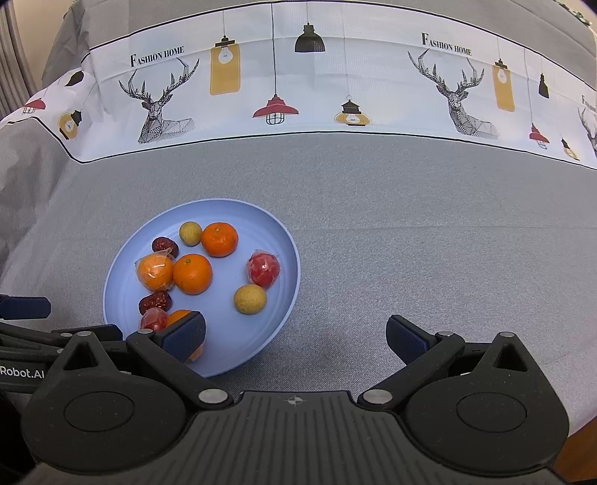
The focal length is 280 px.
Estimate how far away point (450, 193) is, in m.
0.339
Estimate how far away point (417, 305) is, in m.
0.243
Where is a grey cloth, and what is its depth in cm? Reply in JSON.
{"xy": [475, 241], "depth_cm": 28.6}
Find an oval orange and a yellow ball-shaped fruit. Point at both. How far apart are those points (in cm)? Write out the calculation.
Oval orange: at (191, 273), depth ~ 24.5 cm
Yellow ball-shaped fruit: at (249, 297), depth ~ 23.5 cm
Offset across the image ~ 5.9 cm
Depth offset = 24.5 - 23.5 = 1.0 cm
Straight-line distance = sqrt(offset across the image**2 + depth offset**2) = sqrt(5.9**2 + 1.0**2) = 6.0 cm
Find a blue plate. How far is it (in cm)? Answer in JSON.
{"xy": [235, 335], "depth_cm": 23.1}
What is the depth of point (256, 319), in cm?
24.0
